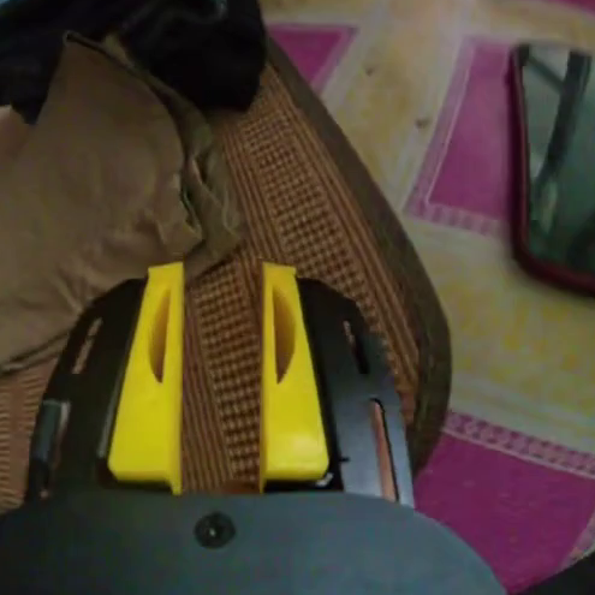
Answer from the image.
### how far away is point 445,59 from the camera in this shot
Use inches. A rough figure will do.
I'd estimate 10 in.

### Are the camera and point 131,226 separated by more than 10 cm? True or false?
true

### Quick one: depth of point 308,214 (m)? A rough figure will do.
I'd say 0.25 m.

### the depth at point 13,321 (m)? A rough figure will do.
The depth is 0.30 m.

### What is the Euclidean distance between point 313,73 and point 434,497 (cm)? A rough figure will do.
They're about 36 cm apart.

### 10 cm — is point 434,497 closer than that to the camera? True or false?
false

